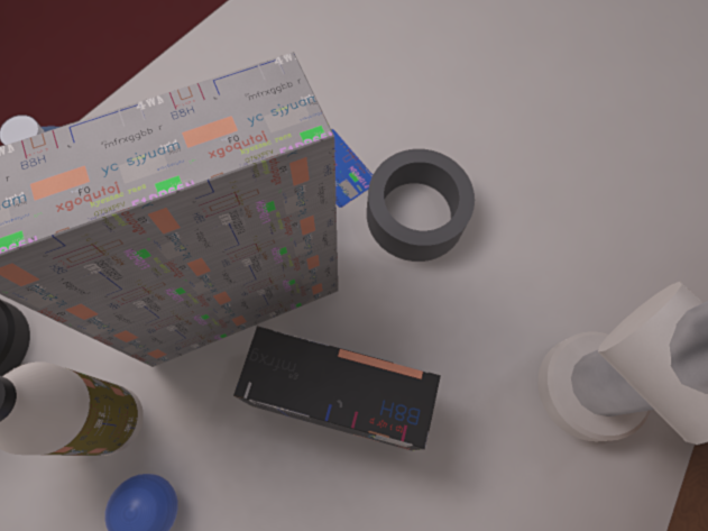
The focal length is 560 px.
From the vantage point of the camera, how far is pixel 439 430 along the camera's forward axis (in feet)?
1.742

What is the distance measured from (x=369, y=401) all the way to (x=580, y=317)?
257 mm

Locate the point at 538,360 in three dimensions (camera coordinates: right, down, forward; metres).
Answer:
(0.182, 0.094, 0.554)

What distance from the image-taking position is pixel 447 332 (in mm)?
561

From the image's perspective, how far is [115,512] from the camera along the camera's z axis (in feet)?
1.494

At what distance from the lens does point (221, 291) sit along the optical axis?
1.426 feet

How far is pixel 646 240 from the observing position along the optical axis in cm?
59.7

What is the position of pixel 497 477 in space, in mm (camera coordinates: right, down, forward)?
(132, 194, 519)

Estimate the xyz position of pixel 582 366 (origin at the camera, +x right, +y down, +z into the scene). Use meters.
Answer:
(0.203, 0.089, 0.495)

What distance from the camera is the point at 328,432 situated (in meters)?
0.529

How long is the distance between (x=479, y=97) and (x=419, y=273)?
23.3 centimetres

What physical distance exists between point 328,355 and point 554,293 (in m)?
0.262

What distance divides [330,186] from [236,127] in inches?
2.96

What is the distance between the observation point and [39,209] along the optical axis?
27.7 cm

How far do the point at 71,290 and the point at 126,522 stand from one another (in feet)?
0.731

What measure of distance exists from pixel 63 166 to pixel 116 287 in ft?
0.308

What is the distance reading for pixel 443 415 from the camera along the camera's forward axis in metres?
0.535

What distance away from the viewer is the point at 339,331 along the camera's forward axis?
1.835ft
